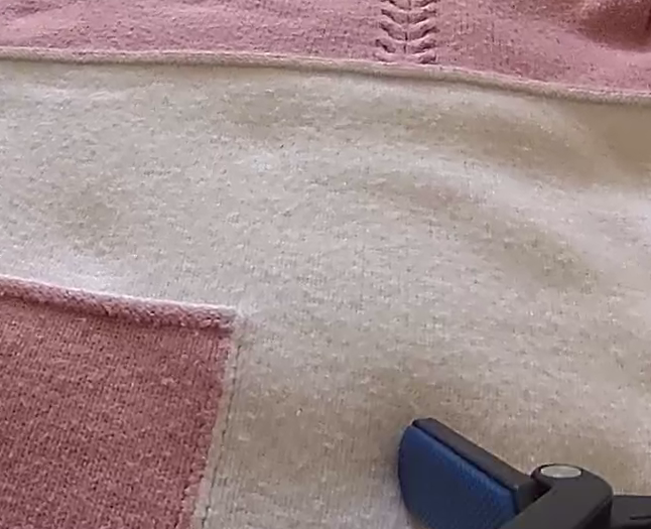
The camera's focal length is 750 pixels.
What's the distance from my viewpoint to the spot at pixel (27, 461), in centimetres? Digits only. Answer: 14.7
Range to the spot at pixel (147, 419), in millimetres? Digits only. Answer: 156
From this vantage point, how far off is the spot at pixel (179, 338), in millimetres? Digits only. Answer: 168
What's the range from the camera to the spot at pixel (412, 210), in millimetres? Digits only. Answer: 200
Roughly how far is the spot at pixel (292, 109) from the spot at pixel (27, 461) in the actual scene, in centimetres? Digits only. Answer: 13.0
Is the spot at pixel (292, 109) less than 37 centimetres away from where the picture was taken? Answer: Yes.
